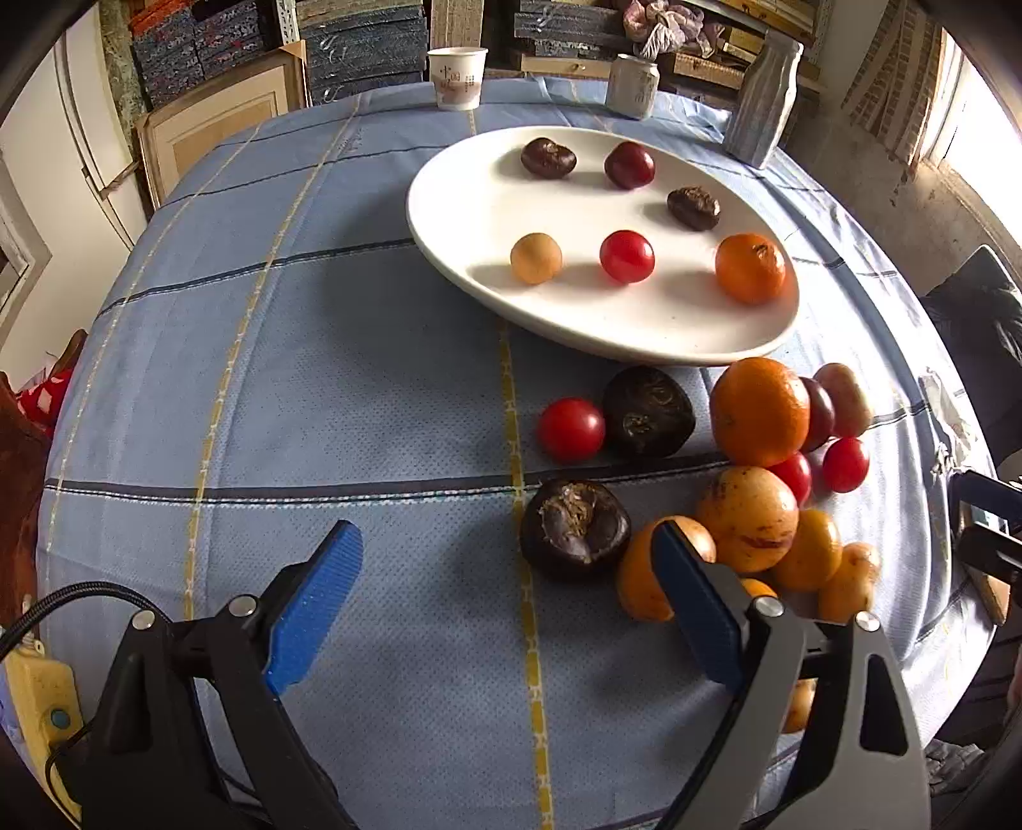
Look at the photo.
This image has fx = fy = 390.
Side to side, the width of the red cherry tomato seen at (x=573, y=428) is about 2.7 centimeters.
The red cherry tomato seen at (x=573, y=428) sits 15.1 centimeters from the camera.
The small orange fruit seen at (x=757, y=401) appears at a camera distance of 12.7 centimeters.
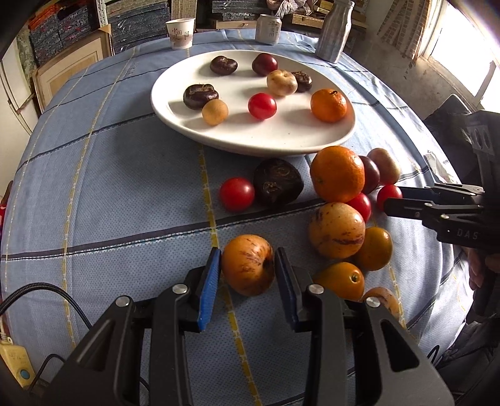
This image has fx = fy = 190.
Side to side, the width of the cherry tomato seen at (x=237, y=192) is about 2.7 centimeters.
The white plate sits 19.6 centimeters from the camera.
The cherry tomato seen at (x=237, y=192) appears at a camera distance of 14.2 centimeters.
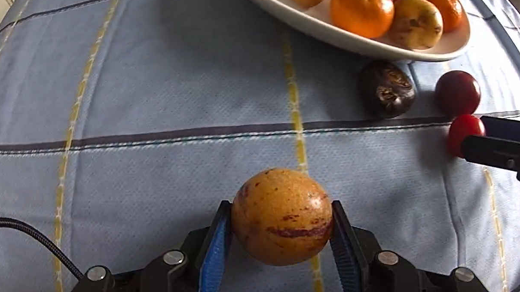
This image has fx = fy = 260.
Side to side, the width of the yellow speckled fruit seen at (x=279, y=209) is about 4.1 centimeters.
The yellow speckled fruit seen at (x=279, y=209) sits 9.7 centimeters from the camera.
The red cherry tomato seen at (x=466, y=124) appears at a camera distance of 15.5 centimeters.
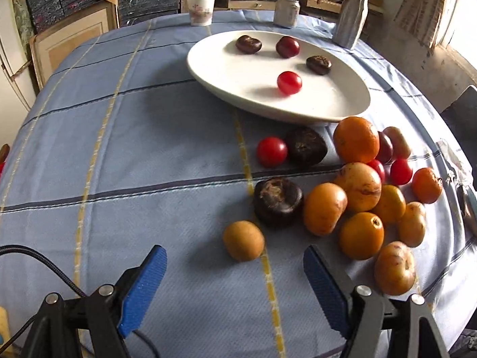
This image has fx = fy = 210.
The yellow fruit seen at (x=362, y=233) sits 12.9 centimeters from the camera.
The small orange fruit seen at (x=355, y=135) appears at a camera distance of 15.2 centimeters.
